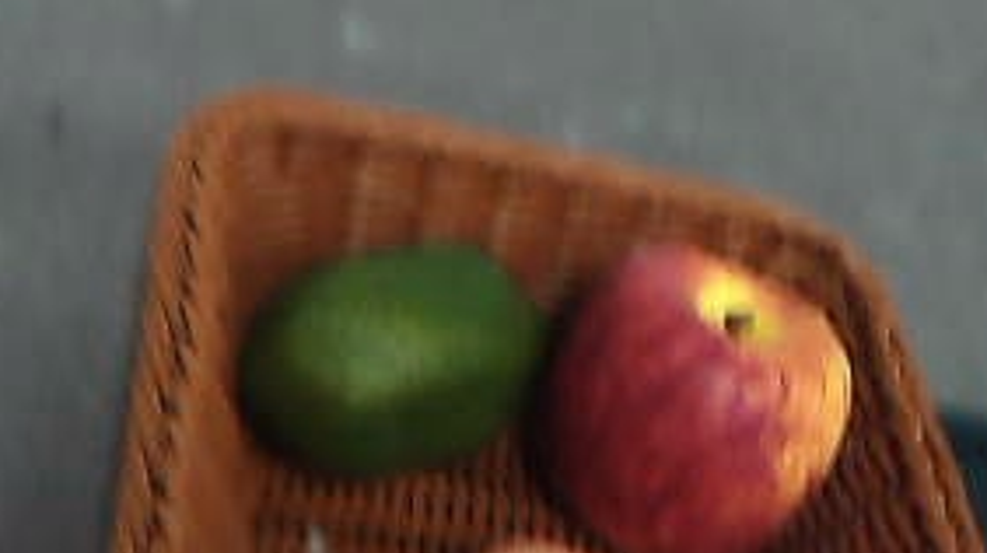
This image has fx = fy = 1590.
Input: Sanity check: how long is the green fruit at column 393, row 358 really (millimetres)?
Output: 75
